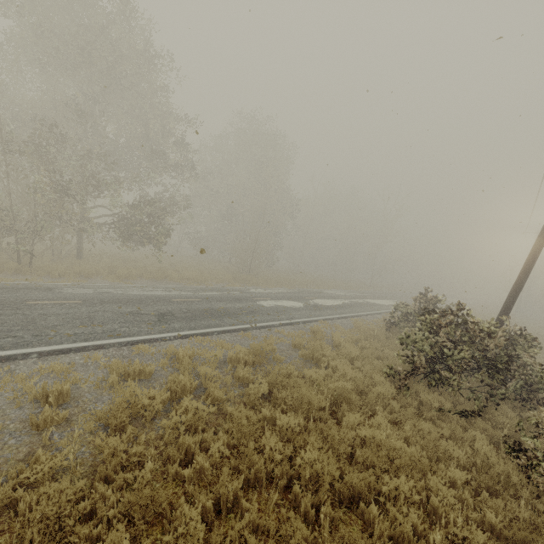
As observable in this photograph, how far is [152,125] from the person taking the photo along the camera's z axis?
731 inches

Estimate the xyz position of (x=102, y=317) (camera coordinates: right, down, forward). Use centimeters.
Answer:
(-556, 149, 892)

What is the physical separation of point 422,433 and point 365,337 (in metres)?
6.37

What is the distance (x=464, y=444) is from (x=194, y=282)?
16969 mm

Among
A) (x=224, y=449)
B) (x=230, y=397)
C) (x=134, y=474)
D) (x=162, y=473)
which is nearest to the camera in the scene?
(x=134, y=474)

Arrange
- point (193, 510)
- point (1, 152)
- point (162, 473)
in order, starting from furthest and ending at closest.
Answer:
point (1, 152) > point (162, 473) > point (193, 510)

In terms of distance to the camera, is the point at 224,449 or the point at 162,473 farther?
the point at 224,449

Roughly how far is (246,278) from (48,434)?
1949 cm

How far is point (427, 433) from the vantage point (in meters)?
5.67

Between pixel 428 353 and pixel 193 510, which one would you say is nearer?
pixel 193 510

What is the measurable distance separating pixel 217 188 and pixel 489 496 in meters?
31.5

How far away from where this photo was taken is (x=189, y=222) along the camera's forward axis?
112 ft

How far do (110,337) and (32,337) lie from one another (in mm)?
1717

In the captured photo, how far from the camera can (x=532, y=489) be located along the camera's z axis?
4656 millimetres

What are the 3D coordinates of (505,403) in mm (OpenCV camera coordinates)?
(7110, 4002, 8289)

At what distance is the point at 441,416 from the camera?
22.6ft

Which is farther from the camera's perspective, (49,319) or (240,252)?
(240,252)

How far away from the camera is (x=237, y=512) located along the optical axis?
3799 mm

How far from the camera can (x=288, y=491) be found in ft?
14.0

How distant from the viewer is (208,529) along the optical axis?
350 centimetres

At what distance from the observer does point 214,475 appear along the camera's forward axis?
3918mm

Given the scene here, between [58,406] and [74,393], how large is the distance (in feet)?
1.38
